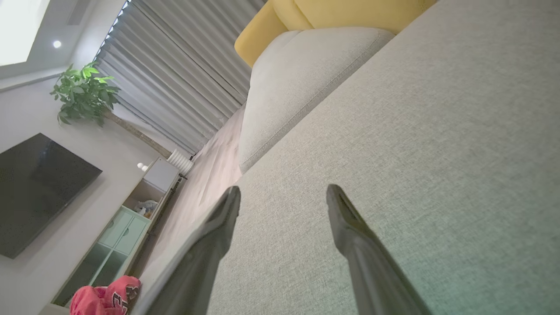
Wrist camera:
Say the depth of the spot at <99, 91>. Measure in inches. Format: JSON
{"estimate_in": 106.3}

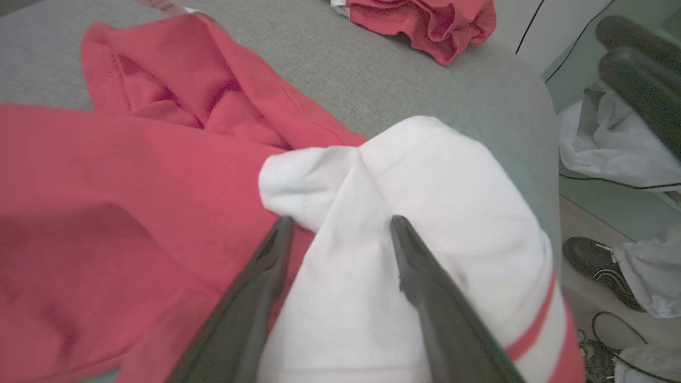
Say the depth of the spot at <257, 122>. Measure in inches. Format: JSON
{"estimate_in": 5.2}

